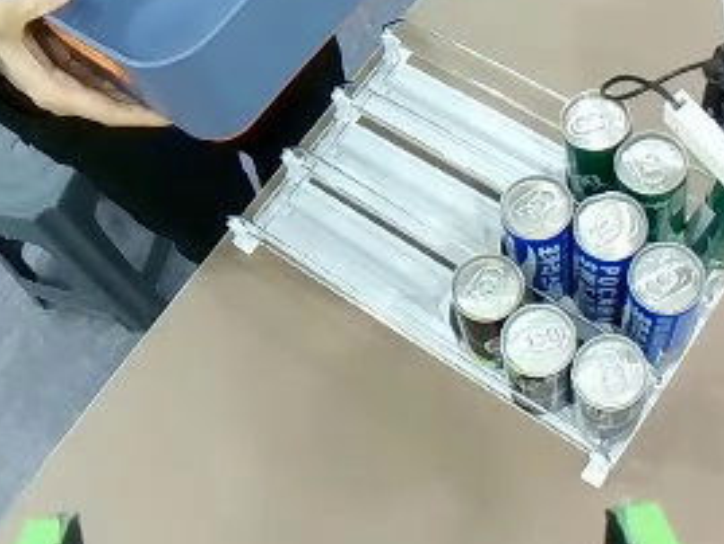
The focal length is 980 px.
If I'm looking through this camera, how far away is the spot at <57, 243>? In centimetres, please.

156.1 cm

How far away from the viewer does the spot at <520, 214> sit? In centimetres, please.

66.5 cm

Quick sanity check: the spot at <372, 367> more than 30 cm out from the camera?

Yes

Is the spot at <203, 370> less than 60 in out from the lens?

Yes

